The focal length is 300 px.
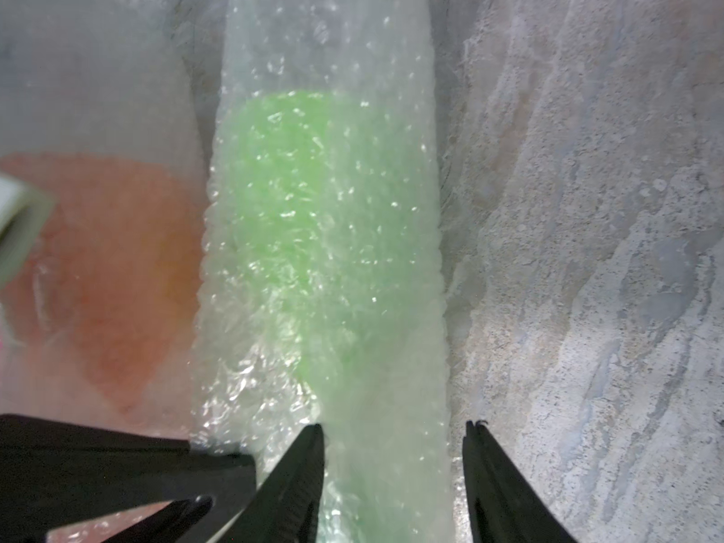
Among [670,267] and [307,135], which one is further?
[670,267]

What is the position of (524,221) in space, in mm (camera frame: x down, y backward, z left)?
(-26, -161, -90)

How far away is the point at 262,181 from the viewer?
0.111 m

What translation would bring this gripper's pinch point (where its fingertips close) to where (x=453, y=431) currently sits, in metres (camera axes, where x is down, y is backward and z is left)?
(0.030, -0.066, -0.042)

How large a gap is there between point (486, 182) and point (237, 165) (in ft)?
0.421

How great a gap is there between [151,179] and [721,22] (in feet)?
1.001

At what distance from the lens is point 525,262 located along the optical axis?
0.522ft

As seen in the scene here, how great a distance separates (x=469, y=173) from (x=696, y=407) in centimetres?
15.5

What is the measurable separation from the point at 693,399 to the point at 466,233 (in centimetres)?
13.1

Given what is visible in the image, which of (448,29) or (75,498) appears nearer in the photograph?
(75,498)

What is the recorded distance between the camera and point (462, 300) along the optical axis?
166mm

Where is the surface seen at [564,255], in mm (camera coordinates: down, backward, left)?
(-8, -154, -108)

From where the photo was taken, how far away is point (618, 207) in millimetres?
150

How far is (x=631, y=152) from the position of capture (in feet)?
0.493

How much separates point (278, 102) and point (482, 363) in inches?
5.82

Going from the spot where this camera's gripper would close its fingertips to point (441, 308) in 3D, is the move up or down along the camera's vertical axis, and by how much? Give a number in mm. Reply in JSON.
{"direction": "up", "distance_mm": 31}

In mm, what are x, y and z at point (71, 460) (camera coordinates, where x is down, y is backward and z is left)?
(48, -90, 79)

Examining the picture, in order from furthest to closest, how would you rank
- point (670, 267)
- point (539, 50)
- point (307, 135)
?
point (539, 50), point (670, 267), point (307, 135)

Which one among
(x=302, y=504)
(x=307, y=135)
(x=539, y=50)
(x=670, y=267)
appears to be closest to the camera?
(x=302, y=504)

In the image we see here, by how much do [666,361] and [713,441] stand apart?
0.038 meters

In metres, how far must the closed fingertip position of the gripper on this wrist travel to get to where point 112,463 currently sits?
0.081

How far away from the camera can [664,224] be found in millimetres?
144

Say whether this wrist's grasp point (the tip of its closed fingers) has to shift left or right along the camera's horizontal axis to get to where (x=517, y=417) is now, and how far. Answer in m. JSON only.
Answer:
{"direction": "right", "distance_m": 0.074}

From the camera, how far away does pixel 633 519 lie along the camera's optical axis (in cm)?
13.8

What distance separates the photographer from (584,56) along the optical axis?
0.529 ft

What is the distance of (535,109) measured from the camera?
165mm

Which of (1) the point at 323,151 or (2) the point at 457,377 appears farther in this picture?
(2) the point at 457,377
